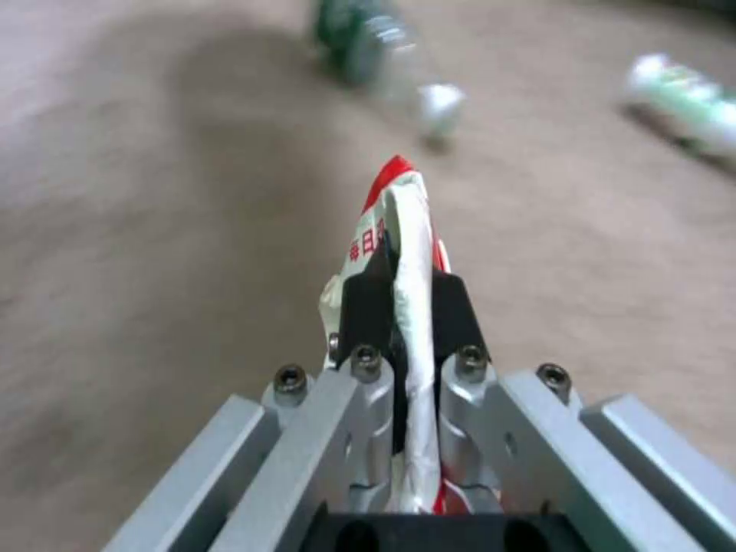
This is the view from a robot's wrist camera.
The depth gap between the surface at 668,215 and the farther surface at 622,110 is 11 cm.
Ranking the surface at 708,254 and the surface at 696,182 by depth, the farther comes out as the surface at 696,182.
Relative to the camera, the surface at 665,37 sits at a depth of 65 cm.
Comparing the surface at 657,156 and the surface at 373,288, the more distant object is the surface at 657,156.
The segment joining the surface at 622,110 and the surface at 373,288 has a length of 46 cm.
The distance of the surface at 668,215 from the surface at 657,156 is about 8 cm.
